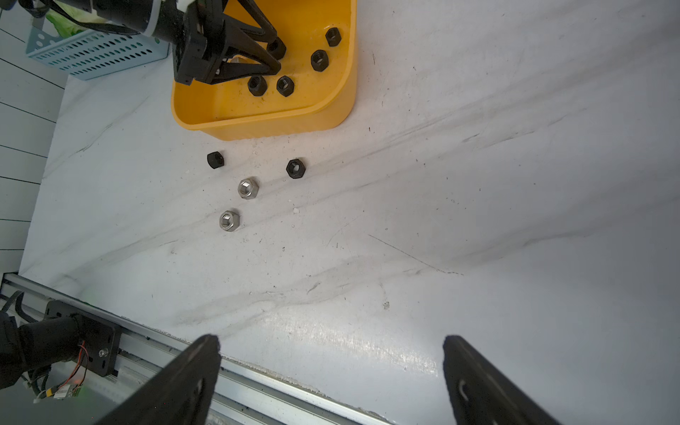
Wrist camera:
**How far away along the pointing direction is the small black hexagonal metal nut at pixel 334,37 from the gripper fingertips?
(A) 30.0 cm
(B) 50.4 cm**
A

**Along the gripper's forward direction, how far do the fingertips have left to the silver-grey nut at pixel 230,223?
(A) 11.3 cm
(B) 21.2 cm
(C) 39.9 cm**
B

**Which way should you move, and how far in each direction, so you point directly at the small black hexagonal metal nut at pixel 334,37?
(A) right 0.1 cm, down 13.9 cm
(B) right 0.1 cm, up 13.9 cm**
B

